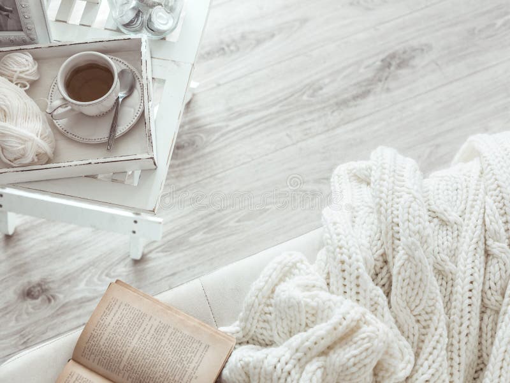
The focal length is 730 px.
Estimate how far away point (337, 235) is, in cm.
111.7
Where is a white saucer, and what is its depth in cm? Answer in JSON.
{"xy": [102, 122], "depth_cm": 114.6}
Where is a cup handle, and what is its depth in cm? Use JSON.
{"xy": [60, 113], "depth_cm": 111.3}
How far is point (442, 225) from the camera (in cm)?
113.1
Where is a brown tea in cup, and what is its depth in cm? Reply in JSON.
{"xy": [89, 82], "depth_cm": 113.0}
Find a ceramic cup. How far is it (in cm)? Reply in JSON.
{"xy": [78, 106], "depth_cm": 109.6}
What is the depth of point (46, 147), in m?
1.112
